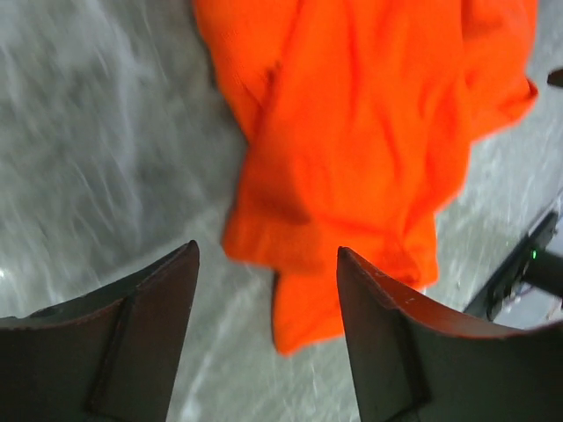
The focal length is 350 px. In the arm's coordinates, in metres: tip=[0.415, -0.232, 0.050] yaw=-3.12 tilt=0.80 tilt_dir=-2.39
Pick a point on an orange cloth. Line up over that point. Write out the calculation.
Orange cloth: pixel (361, 100)
Where the gripper would land: (231, 230)
Gap right in the picture ≈ 0.067 m
Gap up in the picture ≈ 0.061 m
Picture right, in the arm's axes = (cos(yaw), sin(yaw)) = (cos(-3.12), sin(-3.12)) = (-1.000, -0.022)
Picture up, in the arm's axes = (-sin(yaw), cos(yaw)) = (0.022, -1.000)
Move = gap right × picture right + gap up × picture up = 0.067 × (-1.000, -0.022) + 0.061 × (0.022, -1.000) = (-0.066, -0.062) m
Target = tip + move = (0.415, -0.232) + (-0.066, -0.062) = (0.349, -0.294) m
Distance to move = √((-0.066)² + (-0.062)²) = 0.091 m
Lined up before moving (within 0.02 m)? 0.091 ≥ 0.02, so no
